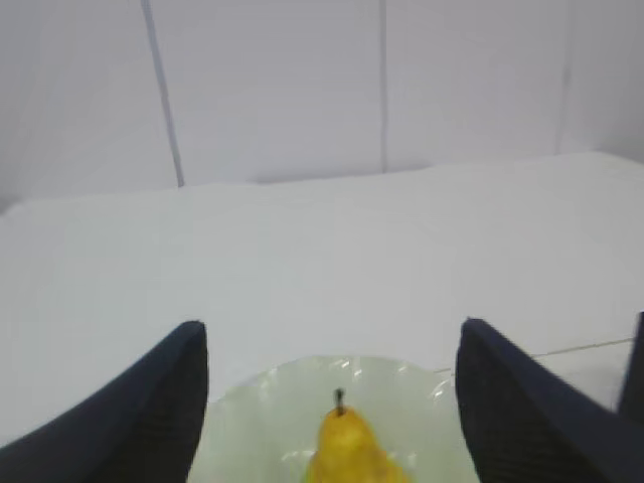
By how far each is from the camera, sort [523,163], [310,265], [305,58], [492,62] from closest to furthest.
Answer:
[310,265] < [305,58] < [492,62] < [523,163]

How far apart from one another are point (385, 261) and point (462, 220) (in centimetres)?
16.4

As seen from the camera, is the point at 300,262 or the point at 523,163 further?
the point at 523,163

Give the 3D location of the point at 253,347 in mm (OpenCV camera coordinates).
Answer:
(-62, 111, 449)

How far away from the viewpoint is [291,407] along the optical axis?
34.5cm

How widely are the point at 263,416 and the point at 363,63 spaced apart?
25.18 inches

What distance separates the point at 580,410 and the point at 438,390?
0.289 metres

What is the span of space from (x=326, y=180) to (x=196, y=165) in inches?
8.78

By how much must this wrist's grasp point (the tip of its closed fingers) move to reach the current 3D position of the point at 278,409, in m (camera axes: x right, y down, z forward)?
(-0.032, 0.094, 0.220)

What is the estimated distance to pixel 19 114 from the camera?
29.67 inches

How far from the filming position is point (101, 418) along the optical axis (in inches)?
3.07

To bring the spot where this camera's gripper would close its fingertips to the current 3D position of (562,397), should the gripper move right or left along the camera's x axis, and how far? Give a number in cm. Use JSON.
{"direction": "right", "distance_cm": 3.8}

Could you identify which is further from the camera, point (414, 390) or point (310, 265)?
point (310, 265)

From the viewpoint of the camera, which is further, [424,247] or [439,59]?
[439,59]

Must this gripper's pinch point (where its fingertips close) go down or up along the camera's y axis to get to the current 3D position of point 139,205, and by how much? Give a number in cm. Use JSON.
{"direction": "up", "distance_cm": 6.2}

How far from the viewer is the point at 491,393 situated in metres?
0.097

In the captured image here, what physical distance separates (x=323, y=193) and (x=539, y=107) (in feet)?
1.480

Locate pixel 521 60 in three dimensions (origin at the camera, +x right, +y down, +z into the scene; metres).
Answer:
(0.351, -0.289, 0.876)

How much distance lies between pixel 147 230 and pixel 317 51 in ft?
1.268

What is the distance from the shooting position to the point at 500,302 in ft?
1.671

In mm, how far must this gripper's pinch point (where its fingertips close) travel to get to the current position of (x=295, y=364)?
250

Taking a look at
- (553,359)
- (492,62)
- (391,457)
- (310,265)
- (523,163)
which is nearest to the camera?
(391,457)

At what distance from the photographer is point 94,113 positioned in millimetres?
773

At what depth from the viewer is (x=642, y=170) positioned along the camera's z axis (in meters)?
0.881

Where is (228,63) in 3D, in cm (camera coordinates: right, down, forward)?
(-14.6, -25.3, 77.9)

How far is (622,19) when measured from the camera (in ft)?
2.868

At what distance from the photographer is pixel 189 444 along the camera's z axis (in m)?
0.106
